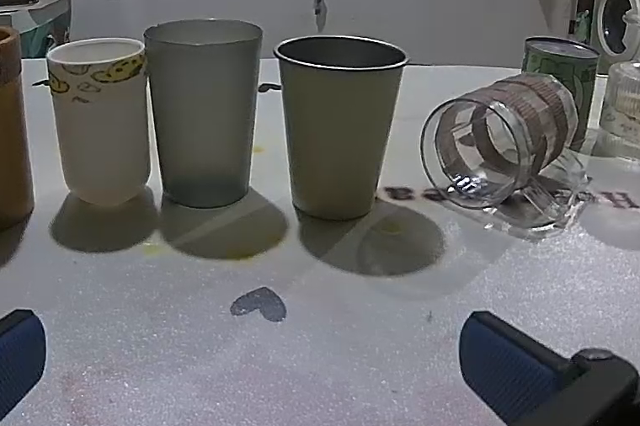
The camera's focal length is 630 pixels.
Operator: Determine the distance from the green can at (573, 62) to the white paper cup at (96, 77). Measure in millimetres. Answer in a sentence.
Robot: distance from the green can at (573, 62) to the white paper cup at (96, 77) is roughly 380 millimetres
Operator: What size is the grey tumbler at (204, 62) along its longest edge in millimetres? Answer in a sentence.
Robot: The object referred to as the grey tumbler at (204, 62) is roughly 122 millimetres long.
Operator: is the white paper cup at (96, 77) over 120 millimetres wide
(Y/N)
Robot: N
Operator: How long is the white paper cup at (96, 77) please in millimetres? Answer in a sentence.
Robot: The actual length of the white paper cup at (96, 77) is close to 107 millimetres.
Operator: Grasp planning: width of the grey tumbler at (204, 62) in millimetres? Answer in a sentence.
Robot: The grey tumbler at (204, 62) is approximately 61 millimetres in width.
